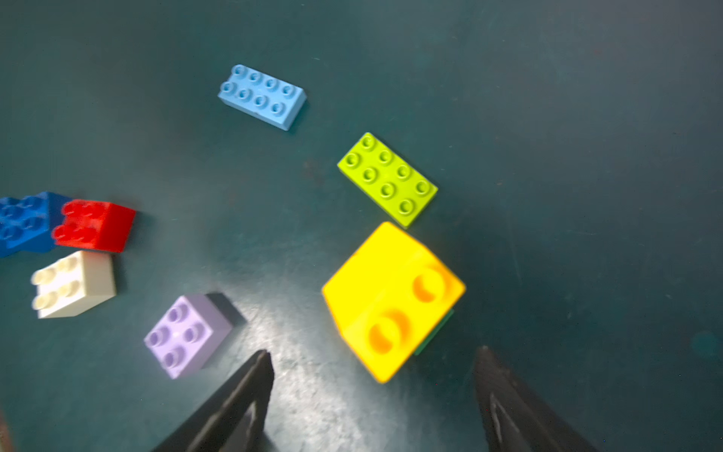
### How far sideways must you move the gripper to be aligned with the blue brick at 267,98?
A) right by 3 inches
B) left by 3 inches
B

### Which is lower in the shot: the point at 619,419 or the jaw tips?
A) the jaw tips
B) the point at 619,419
B

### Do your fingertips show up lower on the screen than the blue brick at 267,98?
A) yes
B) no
A

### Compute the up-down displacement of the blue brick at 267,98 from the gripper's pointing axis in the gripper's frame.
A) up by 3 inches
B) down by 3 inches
A

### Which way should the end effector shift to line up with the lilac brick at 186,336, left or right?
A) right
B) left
B

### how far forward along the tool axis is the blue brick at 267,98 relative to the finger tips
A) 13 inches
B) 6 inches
B

